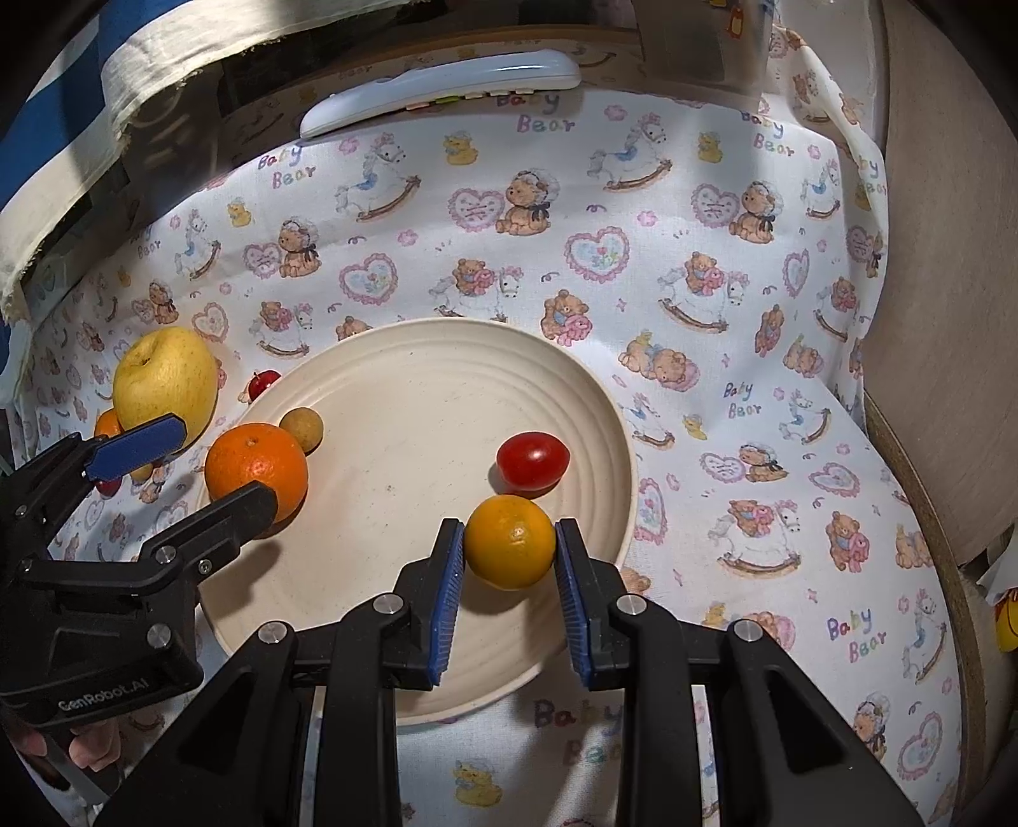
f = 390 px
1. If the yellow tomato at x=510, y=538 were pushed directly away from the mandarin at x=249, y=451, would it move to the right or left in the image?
Right
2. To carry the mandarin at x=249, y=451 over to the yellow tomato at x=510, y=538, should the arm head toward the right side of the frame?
Yes
